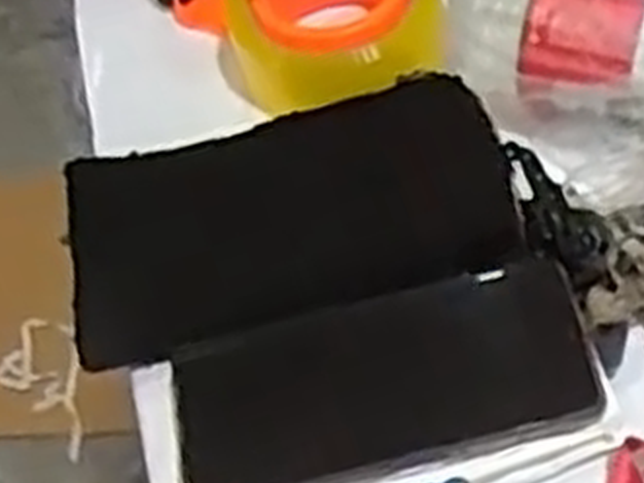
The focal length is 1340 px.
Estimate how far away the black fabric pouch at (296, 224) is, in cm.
60.2
